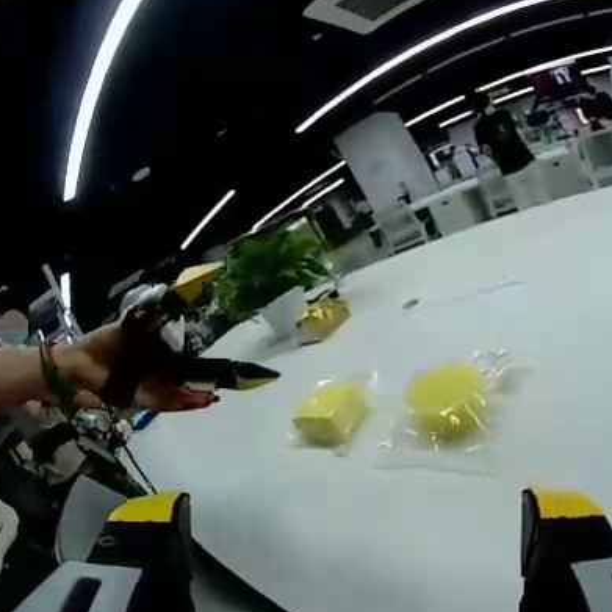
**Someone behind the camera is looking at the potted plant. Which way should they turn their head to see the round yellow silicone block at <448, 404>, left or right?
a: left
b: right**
b

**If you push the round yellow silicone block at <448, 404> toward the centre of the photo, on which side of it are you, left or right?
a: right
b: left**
a

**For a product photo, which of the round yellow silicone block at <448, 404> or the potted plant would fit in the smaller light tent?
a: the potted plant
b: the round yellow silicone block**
b

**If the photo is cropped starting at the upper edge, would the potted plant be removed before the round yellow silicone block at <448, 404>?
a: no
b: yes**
b

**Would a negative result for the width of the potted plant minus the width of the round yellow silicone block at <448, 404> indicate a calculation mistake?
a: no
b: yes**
b

